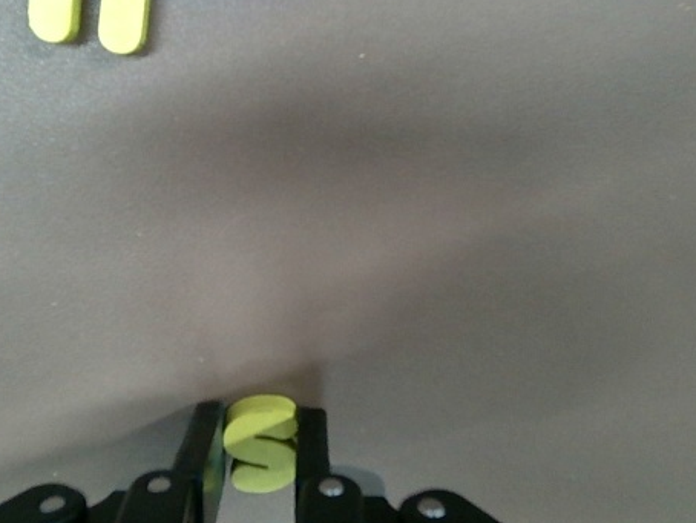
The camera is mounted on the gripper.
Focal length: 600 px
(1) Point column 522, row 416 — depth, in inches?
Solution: Approx. 6.9 in.
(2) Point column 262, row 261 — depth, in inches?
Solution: Approx. 5.8 in.
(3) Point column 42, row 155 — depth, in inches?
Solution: Approx. 5.2 in.
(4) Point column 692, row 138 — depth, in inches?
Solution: Approx. 6.2 in.
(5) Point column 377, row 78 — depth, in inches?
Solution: Approx. 5.5 in.
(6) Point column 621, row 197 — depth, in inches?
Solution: Approx. 6.3 in.
